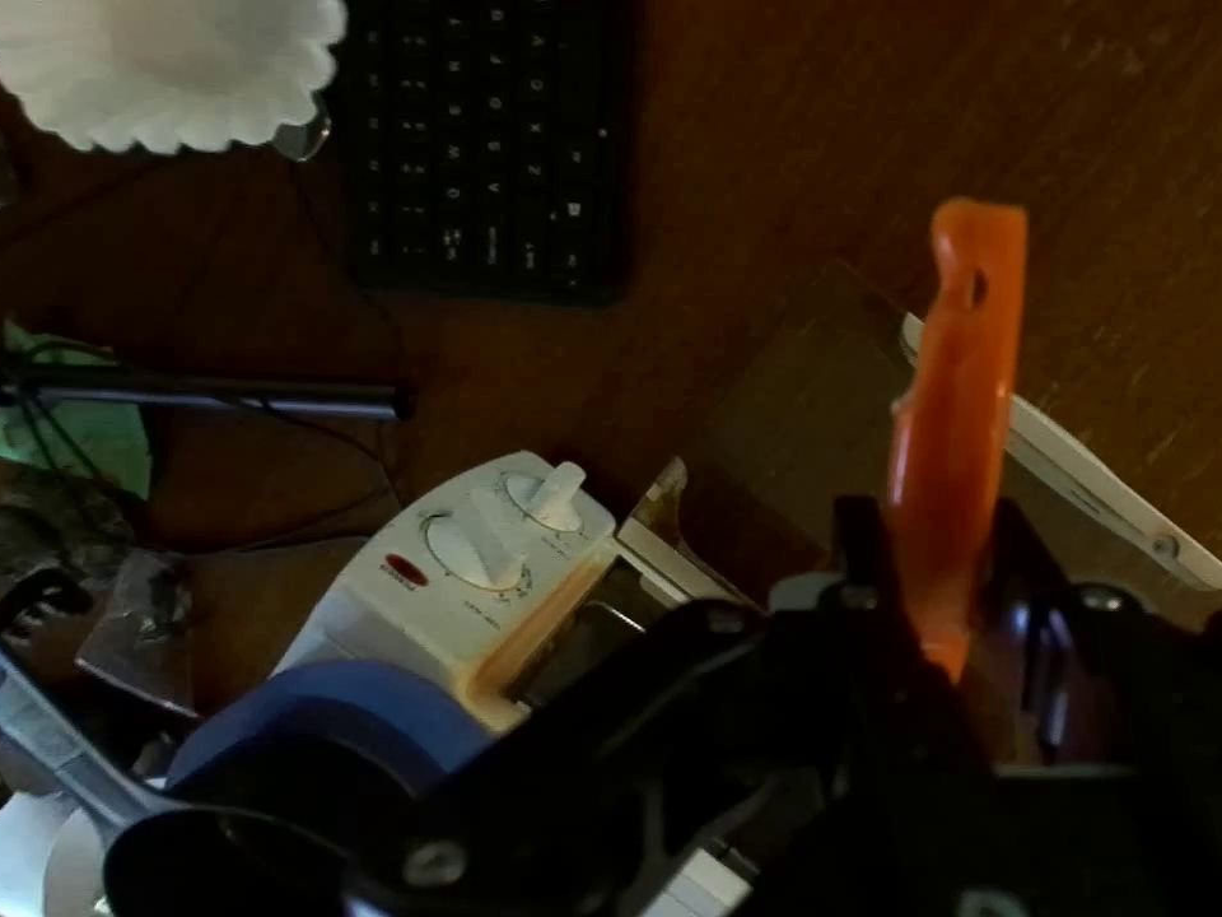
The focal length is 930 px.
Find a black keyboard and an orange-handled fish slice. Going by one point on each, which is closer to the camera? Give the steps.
Black keyboard: pixel (481, 119), depth ≈ 44.0 cm
Orange-handled fish slice: pixel (951, 422), depth ≈ 15.2 cm
Depths: 15.2 < 44.0
Answer: orange-handled fish slice
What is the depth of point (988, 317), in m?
0.148
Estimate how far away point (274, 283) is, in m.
0.491
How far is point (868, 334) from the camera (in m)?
0.458
